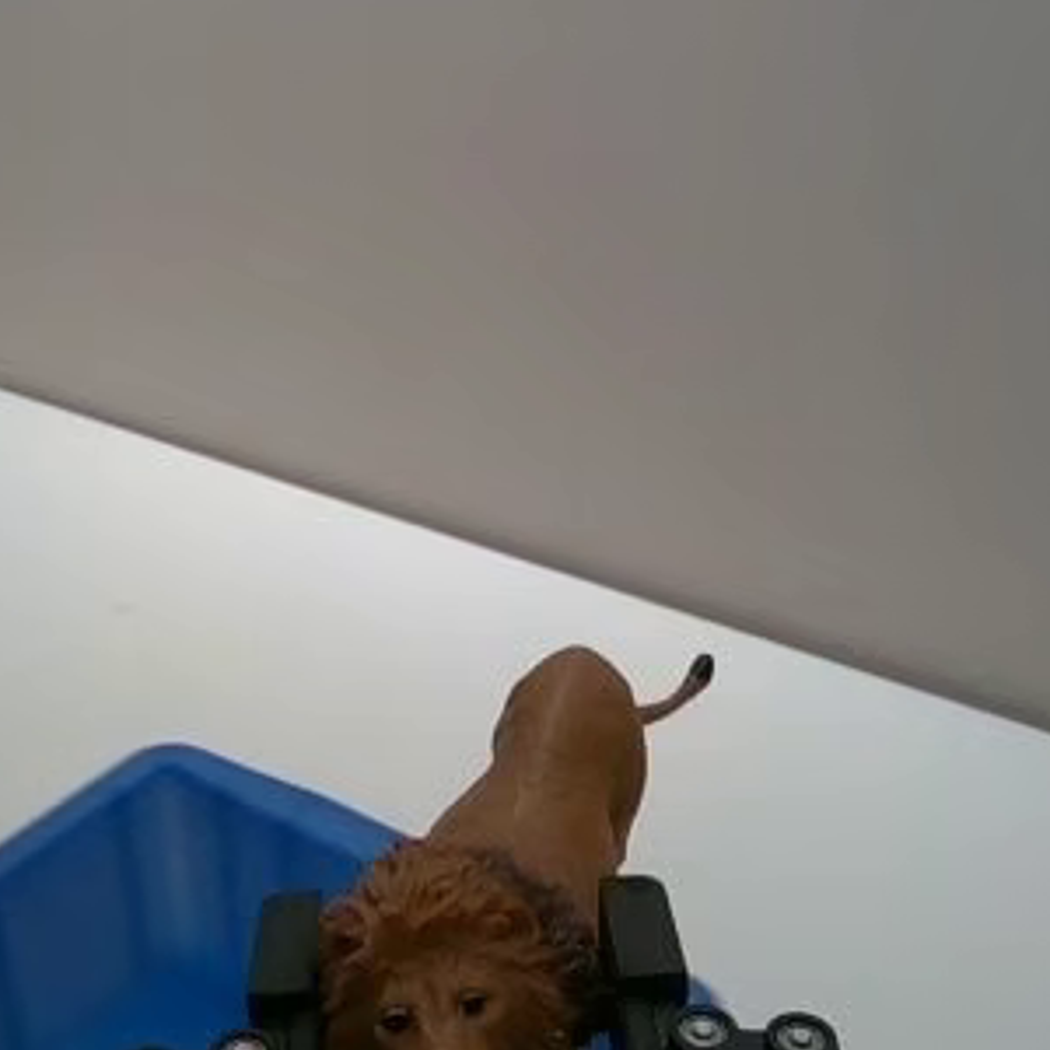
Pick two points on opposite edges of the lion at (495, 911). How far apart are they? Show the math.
Physical span: about 2.7 cm
Endpoints: (368, 871), (598, 944)
Apparent span = sqrt((598 - 368)^2 + (944 - 871)^2) = 241 px
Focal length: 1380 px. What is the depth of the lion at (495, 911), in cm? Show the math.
Depth = focal length * physical span / apparent span = 1380 * 2.7 / 241 = 15.5 cm
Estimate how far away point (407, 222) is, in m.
0.608
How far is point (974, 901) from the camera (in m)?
0.440
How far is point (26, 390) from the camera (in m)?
0.815
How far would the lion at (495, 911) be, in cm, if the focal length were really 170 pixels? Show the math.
Depth = focal length * physical span / apparent span = 170 * 2.7 / 241 = 1.9 cm
